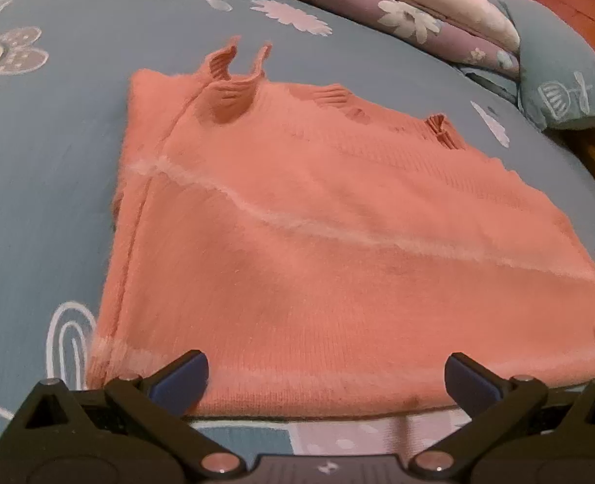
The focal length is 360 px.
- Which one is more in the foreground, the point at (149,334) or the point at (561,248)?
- The point at (149,334)
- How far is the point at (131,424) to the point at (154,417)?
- 9 mm
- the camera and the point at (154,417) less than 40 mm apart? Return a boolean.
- False
